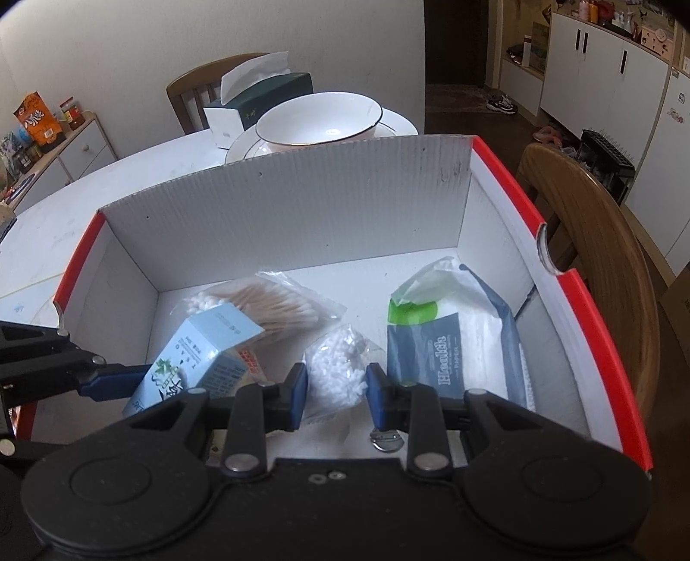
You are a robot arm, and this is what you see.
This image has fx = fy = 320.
Quick one: the point at (352,196) or the point at (463,132), which is farther out from the camera?

point at (463,132)

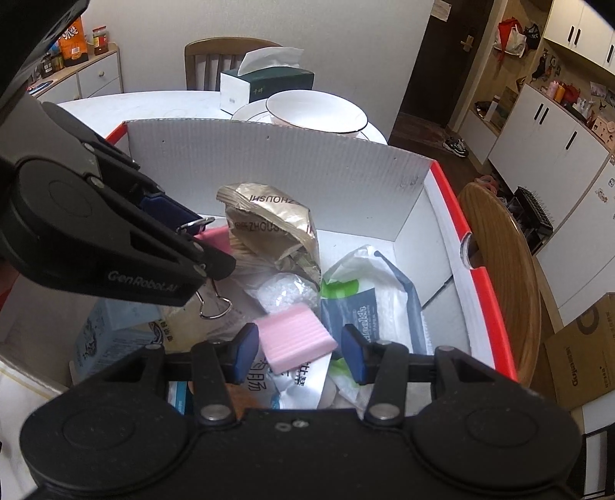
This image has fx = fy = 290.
Quick one: the point at (258,29) or the point at (499,254), which is farther out from the camera?

point at (258,29)

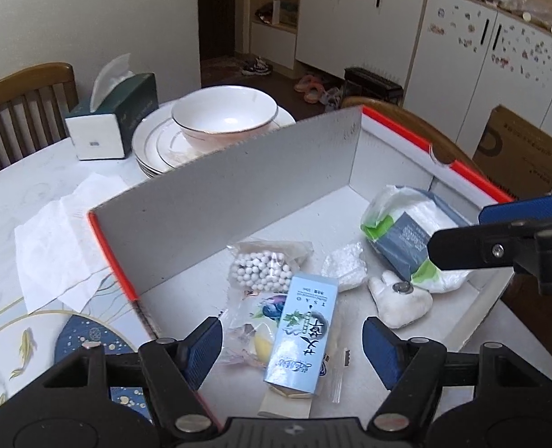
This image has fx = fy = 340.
Quick one: the point at (33,337) or the point at (243,126), which is farther out from the camera?

point at (243,126)

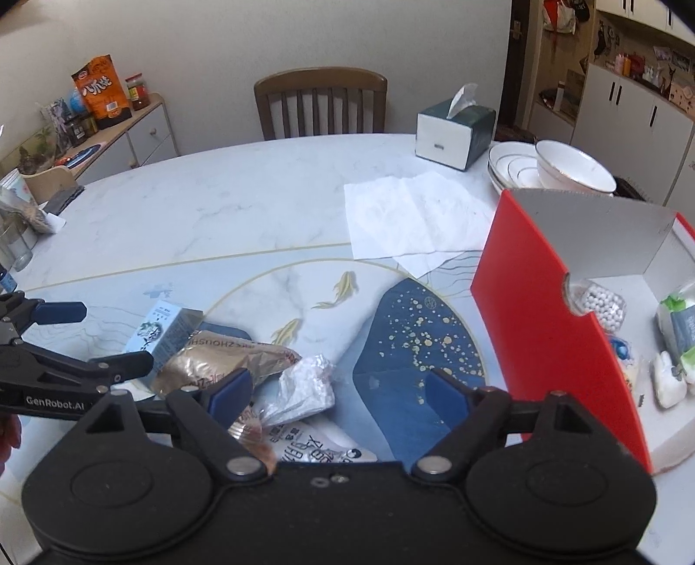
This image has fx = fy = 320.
Quick one: the point at (125,290) or the point at (208,383), which is farther out from the camera?

point at (125,290)

